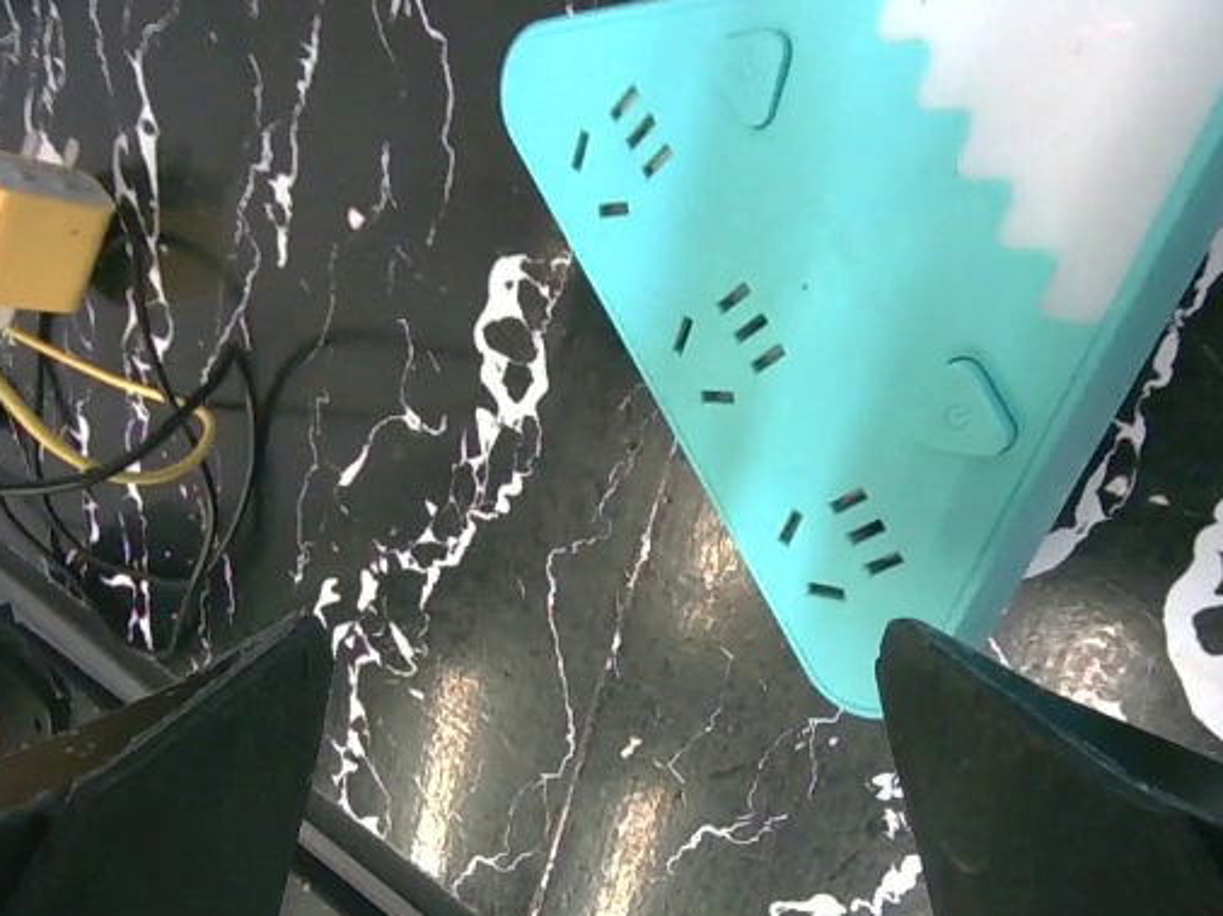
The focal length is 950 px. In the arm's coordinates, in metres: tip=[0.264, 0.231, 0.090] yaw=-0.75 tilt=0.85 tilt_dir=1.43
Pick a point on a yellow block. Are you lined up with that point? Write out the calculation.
Yellow block: at (20, 235)
Spot straight below the gripper: (736, 568)
Error right in the picture: about -0.248 m
Error up in the picture: about 0.077 m
Picture right, in the arm's axes = (cos(yaw), sin(yaw)) = (cos(-0.75), sin(-0.75)) = (0.732, -0.682)
Picture up, in the arm's axes = (-sin(yaw), cos(yaw)) = (0.682, 0.732)
Move = error right * picture right + error up * picture up = -0.248 * (0.732, -0.682) + 0.077 * (0.682, 0.732) = (-0.129, 0.226) m
Goal = tip + move = (0.264, 0.231) + (-0.129, 0.226) = (0.135, 0.457) m
Length of the move = sqrt((-0.129)^2 + 0.226^2) = 0.260 m
Lined up (within 0.02 m)? 0.260 >= 0.02, so no
